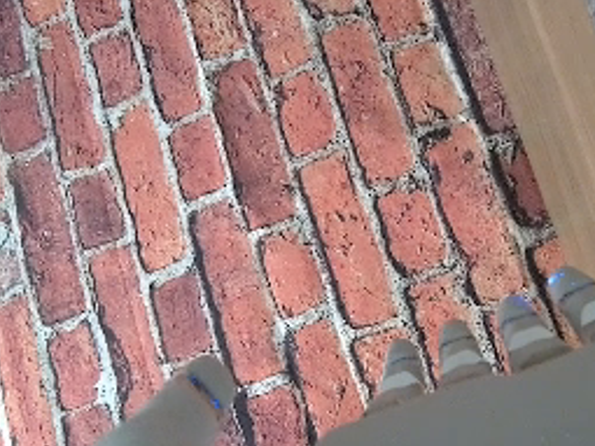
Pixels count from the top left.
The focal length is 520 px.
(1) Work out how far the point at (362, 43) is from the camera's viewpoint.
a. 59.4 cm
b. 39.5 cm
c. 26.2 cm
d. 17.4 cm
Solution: a. 59.4 cm
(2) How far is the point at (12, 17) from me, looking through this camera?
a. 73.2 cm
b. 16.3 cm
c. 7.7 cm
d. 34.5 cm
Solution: a. 73.2 cm
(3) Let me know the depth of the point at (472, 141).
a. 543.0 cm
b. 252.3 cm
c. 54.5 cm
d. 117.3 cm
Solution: c. 54.5 cm
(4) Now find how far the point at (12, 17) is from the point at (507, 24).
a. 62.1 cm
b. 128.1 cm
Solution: a. 62.1 cm
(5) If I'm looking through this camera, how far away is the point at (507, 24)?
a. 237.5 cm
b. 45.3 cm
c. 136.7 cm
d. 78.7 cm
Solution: b. 45.3 cm
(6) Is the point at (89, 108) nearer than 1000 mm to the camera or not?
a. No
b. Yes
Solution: b. Yes
